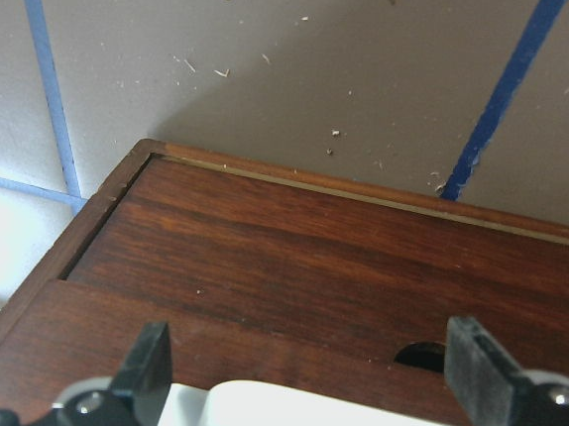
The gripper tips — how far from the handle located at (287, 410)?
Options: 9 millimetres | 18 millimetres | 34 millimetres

34 millimetres

